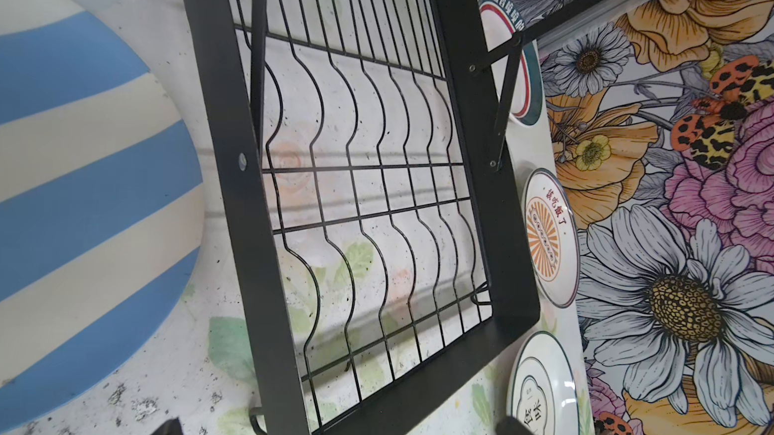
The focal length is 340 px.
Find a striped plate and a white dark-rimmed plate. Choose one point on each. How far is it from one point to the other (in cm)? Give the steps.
Striped plate: pixel (41, 175), depth ≈ 16.2 cm
White dark-rimmed plate: pixel (549, 216), depth ≈ 54.9 cm
Gap in the image plane ≈ 48.4 cm
Depth gap = 54.9 − 16.2 = 38.7 cm
Straight-line distance = √(gap in the image plane² + depth gap²) = √(48.4² + 38.7²) = 62.0 cm
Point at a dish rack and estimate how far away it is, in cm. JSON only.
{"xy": [372, 208], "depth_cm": 29.6}
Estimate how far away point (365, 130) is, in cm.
30.2
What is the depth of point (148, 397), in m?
0.18
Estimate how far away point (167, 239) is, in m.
0.19
